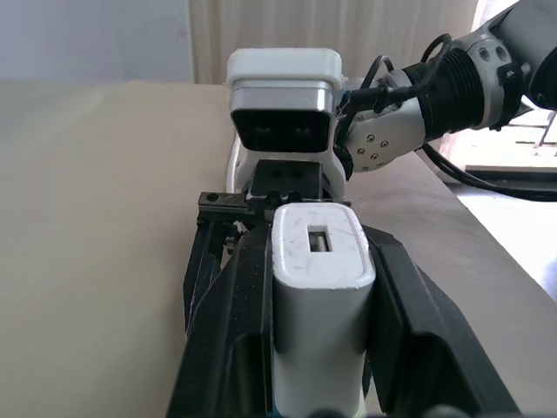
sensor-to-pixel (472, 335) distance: 0.062 metres
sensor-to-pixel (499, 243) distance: 0.256 metres
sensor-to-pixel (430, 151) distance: 0.292 metres
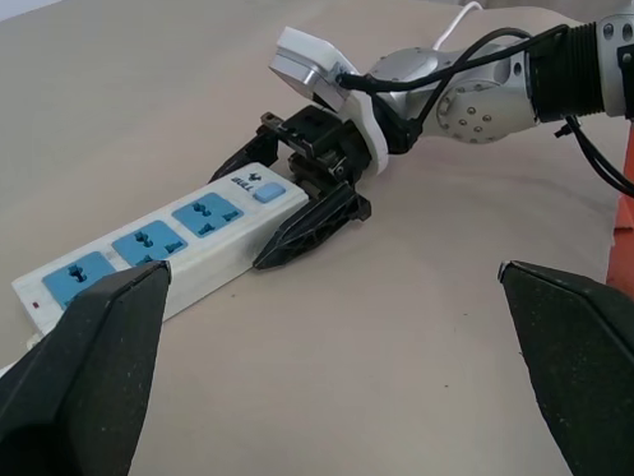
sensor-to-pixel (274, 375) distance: 0.274 metres
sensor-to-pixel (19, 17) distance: 0.709 metres
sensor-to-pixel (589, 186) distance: 0.401 metres
